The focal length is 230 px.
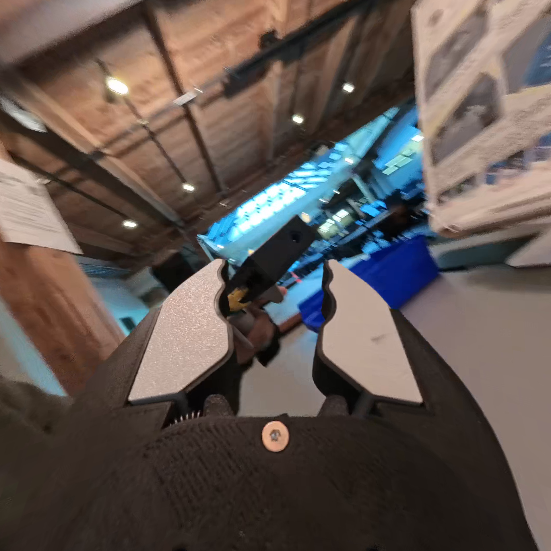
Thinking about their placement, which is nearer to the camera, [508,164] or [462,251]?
[508,164]

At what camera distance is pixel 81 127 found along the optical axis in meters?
2.433

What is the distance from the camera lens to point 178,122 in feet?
10.517

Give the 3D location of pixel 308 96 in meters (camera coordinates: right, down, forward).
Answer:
(0.633, -3.450, 4.457)

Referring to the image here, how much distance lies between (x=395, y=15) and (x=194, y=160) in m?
4.041

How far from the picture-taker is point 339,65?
3699mm

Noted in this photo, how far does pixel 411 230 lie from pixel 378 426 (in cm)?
556.7

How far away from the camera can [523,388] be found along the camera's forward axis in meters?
0.199

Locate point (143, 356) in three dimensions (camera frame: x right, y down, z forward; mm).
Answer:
(-41, 25, 72)

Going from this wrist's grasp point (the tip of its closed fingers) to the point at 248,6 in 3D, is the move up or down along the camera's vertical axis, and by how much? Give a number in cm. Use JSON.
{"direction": "up", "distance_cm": 283.5}

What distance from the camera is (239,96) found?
135.67 inches

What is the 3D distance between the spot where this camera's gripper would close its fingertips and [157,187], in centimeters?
478.0

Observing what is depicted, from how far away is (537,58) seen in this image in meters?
0.252

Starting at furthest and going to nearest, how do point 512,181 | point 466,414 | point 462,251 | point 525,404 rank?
point 462,251, point 512,181, point 525,404, point 466,414

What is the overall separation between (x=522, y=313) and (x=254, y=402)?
18.63 inches

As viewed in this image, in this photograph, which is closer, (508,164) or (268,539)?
(268,539)

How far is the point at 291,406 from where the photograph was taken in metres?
0.400

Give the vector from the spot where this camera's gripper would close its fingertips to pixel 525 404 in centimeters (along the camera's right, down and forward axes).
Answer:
(20.3, 11.2, 4.3)

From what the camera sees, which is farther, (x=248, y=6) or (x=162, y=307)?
(x=248, y=6)

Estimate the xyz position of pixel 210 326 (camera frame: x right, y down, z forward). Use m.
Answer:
(-0.023, 0.018, 0.083)

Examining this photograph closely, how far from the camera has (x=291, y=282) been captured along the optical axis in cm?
321.0

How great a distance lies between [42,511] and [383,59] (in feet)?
20.706

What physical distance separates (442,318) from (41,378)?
3860 mm

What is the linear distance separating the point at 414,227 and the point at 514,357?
545.6cm

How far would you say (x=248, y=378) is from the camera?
678 mm

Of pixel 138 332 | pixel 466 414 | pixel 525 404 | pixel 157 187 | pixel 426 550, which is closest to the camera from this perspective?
pixel 426 550

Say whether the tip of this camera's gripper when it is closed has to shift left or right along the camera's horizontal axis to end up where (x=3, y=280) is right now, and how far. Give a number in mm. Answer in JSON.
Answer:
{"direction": "left", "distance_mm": 907}
